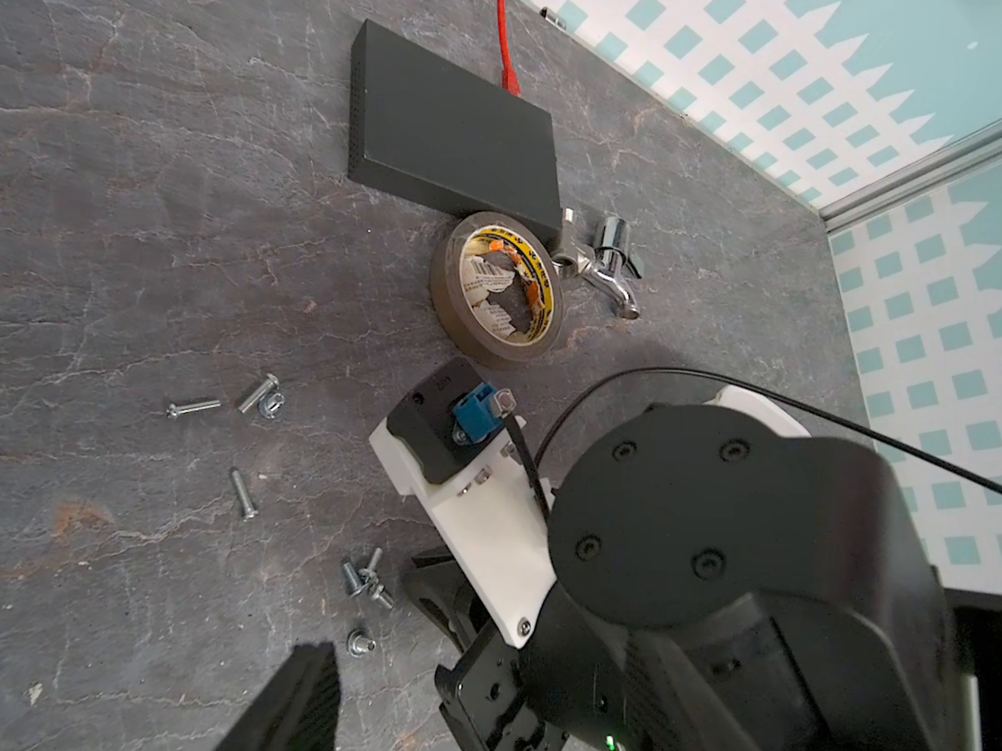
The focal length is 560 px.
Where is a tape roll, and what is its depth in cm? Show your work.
Position in the image: (496, 290)
Endpoints: (475, 213), (514, 365)
Apparent size = √((514 − 475)² + (365 − 213)²) = 157 px
Physical size ≈ 9.8 cm
Distance from the camera = focal length × physical size ÷ apparent size = 560 × 9.8 ÷ 157 = 35.0 cm
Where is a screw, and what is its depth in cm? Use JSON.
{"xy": [708, 561], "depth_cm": 11.3}
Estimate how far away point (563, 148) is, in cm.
48.4
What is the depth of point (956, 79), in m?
0.64
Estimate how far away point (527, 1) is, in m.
0.56
